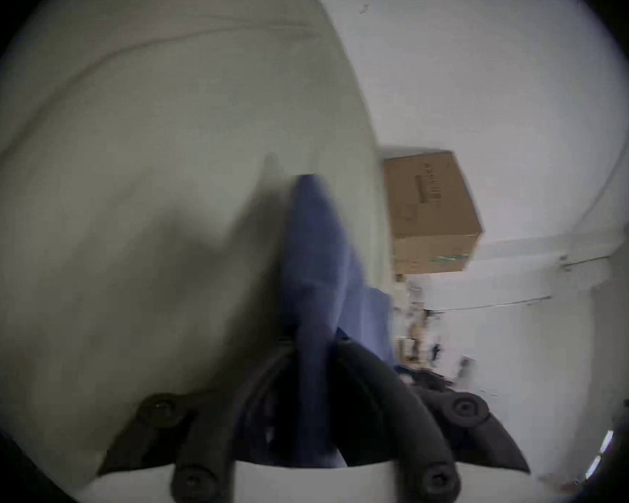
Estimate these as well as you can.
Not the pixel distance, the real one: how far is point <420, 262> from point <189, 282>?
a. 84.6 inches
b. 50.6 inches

b

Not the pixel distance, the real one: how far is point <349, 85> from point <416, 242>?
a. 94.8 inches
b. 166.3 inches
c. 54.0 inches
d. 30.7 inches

d

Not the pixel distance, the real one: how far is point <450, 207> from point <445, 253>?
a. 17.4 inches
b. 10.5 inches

b

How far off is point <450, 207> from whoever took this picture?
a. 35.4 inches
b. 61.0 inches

a

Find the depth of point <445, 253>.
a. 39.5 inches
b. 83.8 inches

a

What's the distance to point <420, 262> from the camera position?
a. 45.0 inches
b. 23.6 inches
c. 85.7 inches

a

